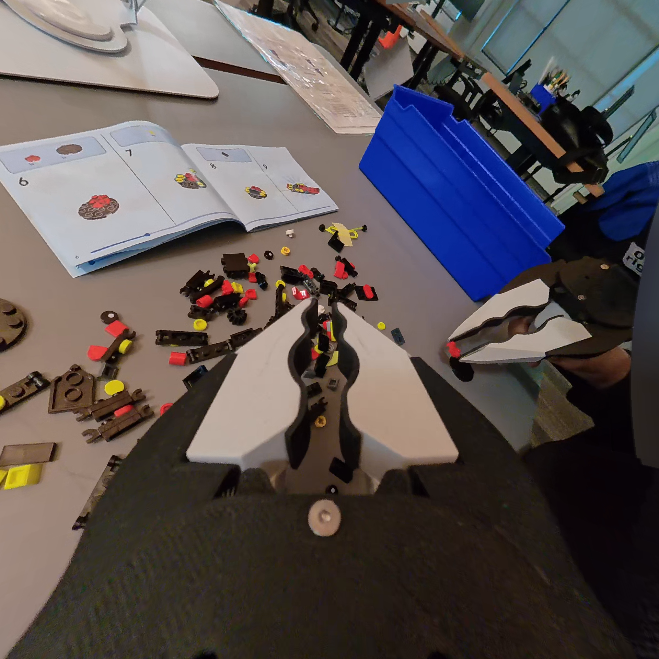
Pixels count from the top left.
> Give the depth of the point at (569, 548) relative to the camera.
about 20.4 centimeters
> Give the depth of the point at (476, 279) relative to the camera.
about 38.0 centimeters
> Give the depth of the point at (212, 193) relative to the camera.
about 21.9 centimeters
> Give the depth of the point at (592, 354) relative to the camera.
about 22.6 centimeters
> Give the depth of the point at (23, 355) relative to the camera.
about 13.5 centimeters
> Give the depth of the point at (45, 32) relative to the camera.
about 23.6 centimeters
